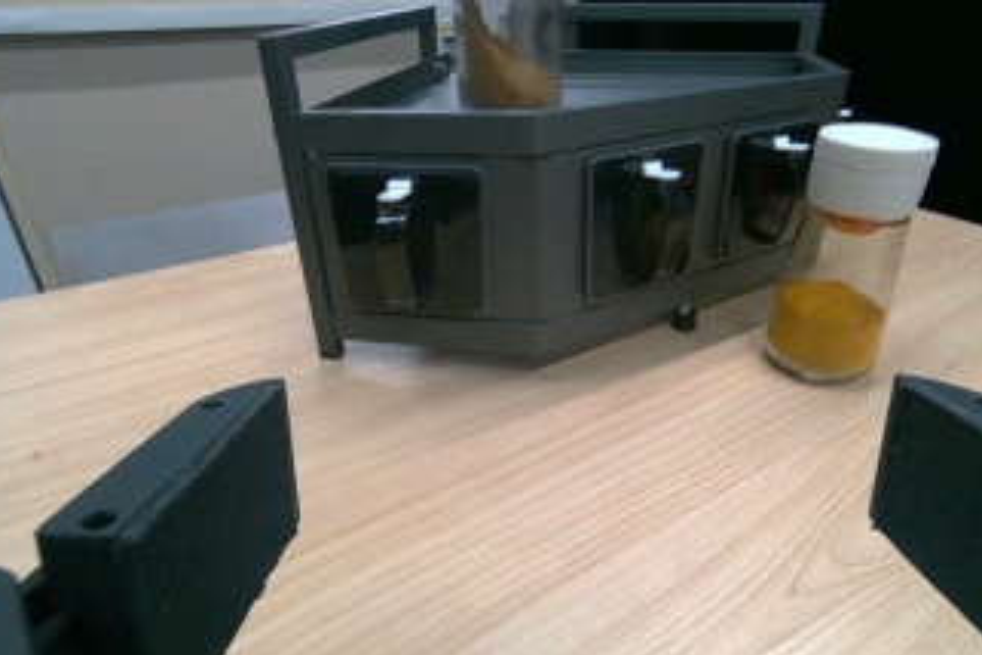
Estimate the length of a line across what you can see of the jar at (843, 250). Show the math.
Real size ≈ 5.6 cm
Edges: (795, 237), (898, 266)
Size in the image = √((898 - 795)² + (266 - 237)²) = 107 px
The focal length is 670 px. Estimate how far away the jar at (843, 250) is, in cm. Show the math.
Distance = focal length × real size / size in the image = 670 × 5.6 / 107 = 35.1 cm
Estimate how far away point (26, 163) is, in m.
1.359
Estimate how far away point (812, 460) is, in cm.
34.1
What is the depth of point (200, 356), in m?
0.435
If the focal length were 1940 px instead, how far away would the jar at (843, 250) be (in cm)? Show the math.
Distance = focal length × real size / size in the image = 1940 × 5.6 / 107 = 101.5 cm
